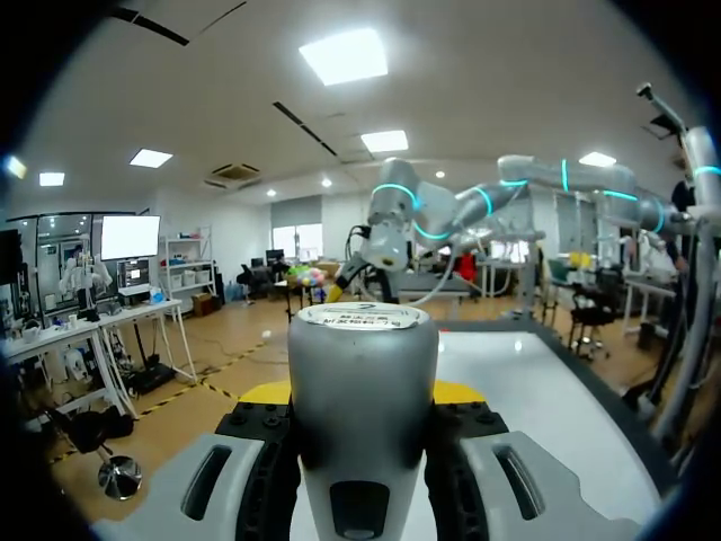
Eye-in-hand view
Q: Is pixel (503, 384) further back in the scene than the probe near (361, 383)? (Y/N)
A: Y.
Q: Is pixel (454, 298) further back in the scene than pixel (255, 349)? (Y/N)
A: N.
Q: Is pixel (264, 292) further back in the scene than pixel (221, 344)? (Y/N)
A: Y.
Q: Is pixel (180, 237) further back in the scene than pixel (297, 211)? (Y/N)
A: N.
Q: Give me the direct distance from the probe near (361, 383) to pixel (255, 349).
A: 274 cm.
